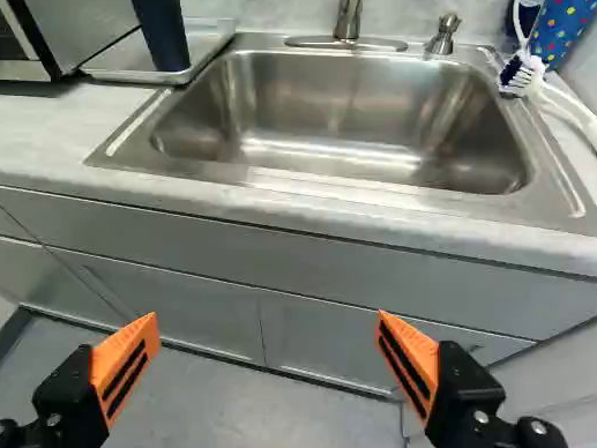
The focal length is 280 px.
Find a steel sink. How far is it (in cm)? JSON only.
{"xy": [346, 119], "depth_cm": 66.5}
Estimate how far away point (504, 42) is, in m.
0.565
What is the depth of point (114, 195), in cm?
36.6
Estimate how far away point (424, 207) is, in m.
0.307
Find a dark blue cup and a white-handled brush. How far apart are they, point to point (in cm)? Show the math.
Dark blue cup: pixel (157, 17), depth ≈ 46.5 cm
White-handled brush: pixel (521, 75), depth ≈ 40.8 cm
Gap across the image ≈ 59.1 cm
Depth gap = 46.5 − 40.8 = 5.7 cm
Distance = √(gap across the image² + depth gap²) = √(59.1² + 5.7²) = 59.4 cm
